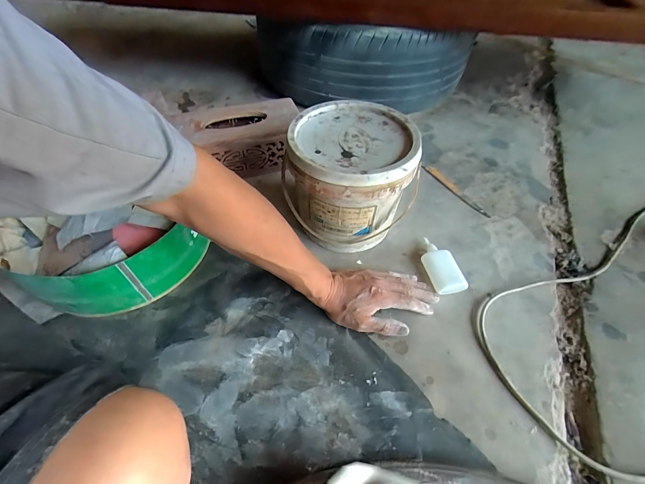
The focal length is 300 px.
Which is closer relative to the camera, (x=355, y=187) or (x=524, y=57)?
(x=355, y=187)

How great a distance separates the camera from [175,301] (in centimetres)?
45.1

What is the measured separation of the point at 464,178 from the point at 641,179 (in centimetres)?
40.5

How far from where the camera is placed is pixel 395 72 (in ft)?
2.234

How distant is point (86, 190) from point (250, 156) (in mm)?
415

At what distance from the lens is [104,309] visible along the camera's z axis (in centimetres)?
41.9

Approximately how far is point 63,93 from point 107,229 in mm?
302

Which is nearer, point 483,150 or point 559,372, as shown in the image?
point 559,372

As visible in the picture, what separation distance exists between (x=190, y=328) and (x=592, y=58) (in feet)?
4.908

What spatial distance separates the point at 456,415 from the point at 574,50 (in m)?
1.358

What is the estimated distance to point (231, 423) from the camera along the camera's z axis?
0.354 meters

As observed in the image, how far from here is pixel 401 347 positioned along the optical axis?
419 mm

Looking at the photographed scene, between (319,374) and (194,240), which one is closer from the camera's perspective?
(319,374)

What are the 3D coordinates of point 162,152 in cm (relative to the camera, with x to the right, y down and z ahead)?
(-12.7, -7.1, 24.1)

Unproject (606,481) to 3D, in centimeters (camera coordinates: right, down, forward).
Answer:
(32.1, 27.0, 34.1)

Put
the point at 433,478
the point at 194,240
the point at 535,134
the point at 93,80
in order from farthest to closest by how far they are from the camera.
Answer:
the point at 535,134
the point at 194,240
the point at 433,478
the point at 93,80

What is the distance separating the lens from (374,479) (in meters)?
0.301

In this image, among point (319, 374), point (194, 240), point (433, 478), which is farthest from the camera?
point (194, 240)

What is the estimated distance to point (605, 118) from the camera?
84.2 cm

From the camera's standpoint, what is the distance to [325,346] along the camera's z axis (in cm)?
41.4

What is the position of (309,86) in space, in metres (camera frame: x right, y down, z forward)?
(-0.033, -0.388, 0.756)

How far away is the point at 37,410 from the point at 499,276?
576 mm

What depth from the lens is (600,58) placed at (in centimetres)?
106.2
